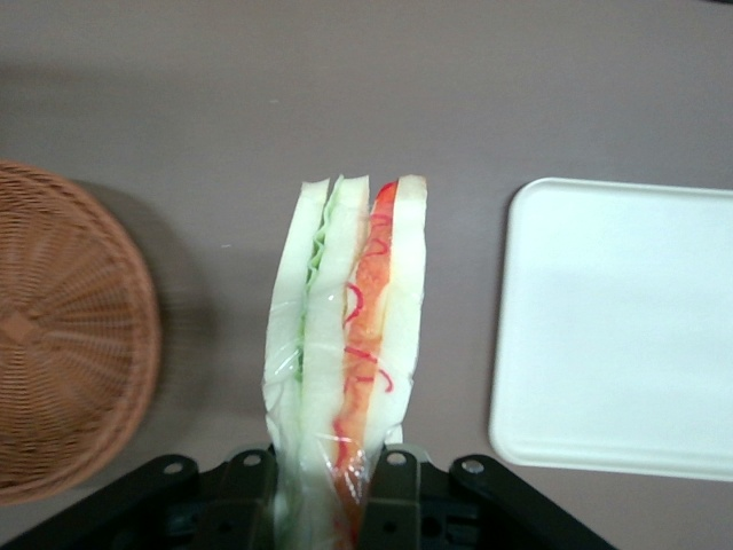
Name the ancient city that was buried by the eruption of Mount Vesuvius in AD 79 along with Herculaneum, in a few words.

Pompeii

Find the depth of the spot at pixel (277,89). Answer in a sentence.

The camera's distance to the spot at pixel (277,89) comes out to 16.2 inches.

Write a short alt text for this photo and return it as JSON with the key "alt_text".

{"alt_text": "A black gripper at a wrapped sandwich between a round wicker basket and a white tray on a grey surface."}

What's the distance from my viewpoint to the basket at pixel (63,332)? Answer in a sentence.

The camera sees the basket at pixel (63,332) at a depth of 16.0 inches.

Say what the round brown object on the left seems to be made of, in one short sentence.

It seems to be made of woven wicker or a similar material.

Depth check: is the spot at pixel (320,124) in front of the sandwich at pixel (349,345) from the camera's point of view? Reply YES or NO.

NO

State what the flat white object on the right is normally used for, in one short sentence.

It is normally used for holding, serving or carrying food and other items.

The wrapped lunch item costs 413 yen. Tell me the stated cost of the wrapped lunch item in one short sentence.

The wrapped lunch item costs 413 yen.

